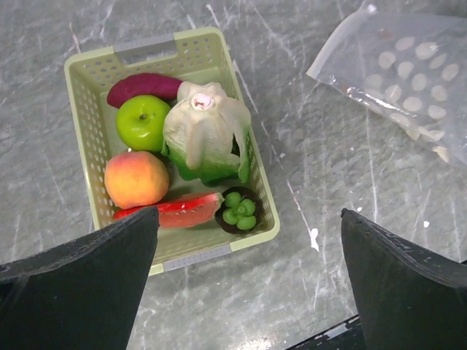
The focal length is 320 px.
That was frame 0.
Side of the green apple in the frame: left.
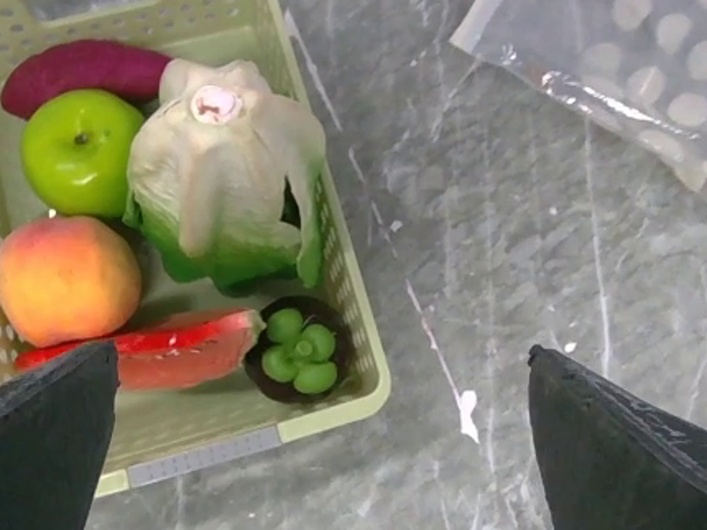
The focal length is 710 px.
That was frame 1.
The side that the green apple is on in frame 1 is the left.
